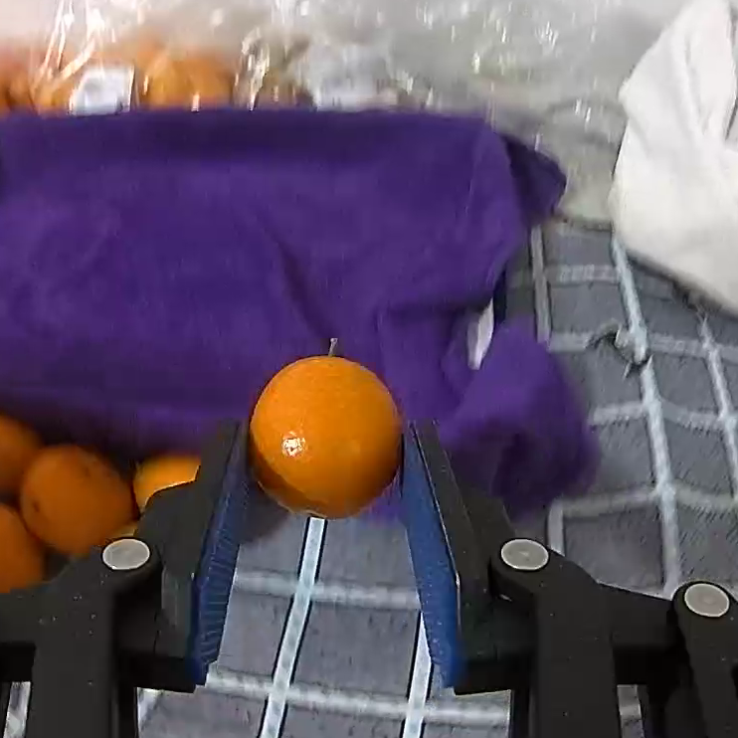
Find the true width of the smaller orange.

Measured across, the smaller orange comes to 2.9cm.

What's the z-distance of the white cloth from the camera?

From where the picture was taken, the white cloth is about 22.7cm away.

